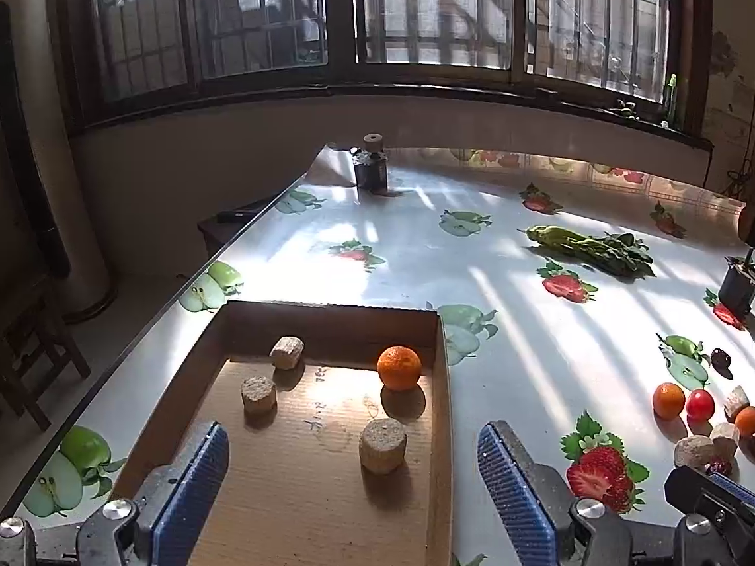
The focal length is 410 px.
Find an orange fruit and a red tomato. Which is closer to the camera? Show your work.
Orange fruit: pixel (397, 364), depth ≈ 31.1 cm
Red tomato: pixel (699, 406), depth ≈ 25.6 cm
Comparison: 25.6 < 31.1
Closer: red tomato
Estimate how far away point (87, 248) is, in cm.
162.6
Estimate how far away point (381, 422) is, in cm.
26.4
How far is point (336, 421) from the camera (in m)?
0.302
